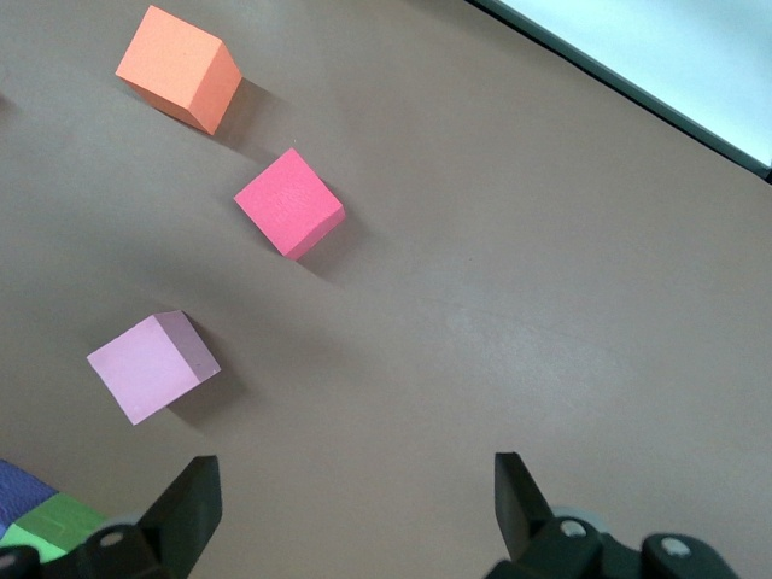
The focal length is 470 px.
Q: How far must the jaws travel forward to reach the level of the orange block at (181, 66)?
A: Looks like 21.2 cm.
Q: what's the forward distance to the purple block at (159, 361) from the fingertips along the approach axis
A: About 18.7 cm.
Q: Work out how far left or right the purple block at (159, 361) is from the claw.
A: Probably 16.0 cm left.
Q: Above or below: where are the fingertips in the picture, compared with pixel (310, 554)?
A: The fingertips appear above pixel (310, 554) in the picture.
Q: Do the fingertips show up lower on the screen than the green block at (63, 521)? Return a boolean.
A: False.
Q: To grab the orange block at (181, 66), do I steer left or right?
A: I'm going with left.
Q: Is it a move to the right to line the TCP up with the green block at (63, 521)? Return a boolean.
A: false
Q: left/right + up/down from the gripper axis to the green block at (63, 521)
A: It's 25.2 cm left and 15.1 cm down in the gripper's frame.
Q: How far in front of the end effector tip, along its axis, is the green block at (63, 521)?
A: About 19.8 cm, forward only.
